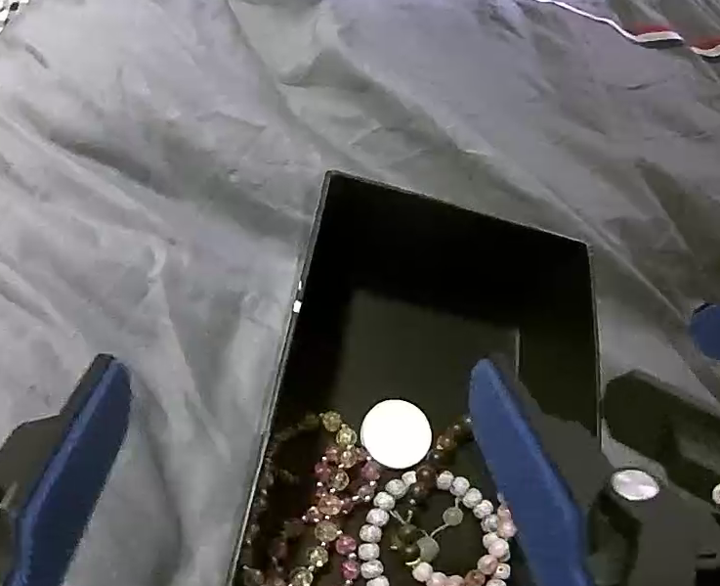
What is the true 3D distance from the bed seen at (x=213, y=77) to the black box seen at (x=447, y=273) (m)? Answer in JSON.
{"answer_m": 0.145}

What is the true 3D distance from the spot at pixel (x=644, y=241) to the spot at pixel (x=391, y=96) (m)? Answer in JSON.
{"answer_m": 0.173}

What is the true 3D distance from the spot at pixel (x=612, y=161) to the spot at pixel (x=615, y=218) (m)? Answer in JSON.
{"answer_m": 0.044}

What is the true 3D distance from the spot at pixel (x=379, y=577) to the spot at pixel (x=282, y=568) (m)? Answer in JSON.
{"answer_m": 0.037}

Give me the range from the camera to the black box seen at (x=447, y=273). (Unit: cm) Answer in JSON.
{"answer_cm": 27.2}

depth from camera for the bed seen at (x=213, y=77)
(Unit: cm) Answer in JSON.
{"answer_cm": 27.2}

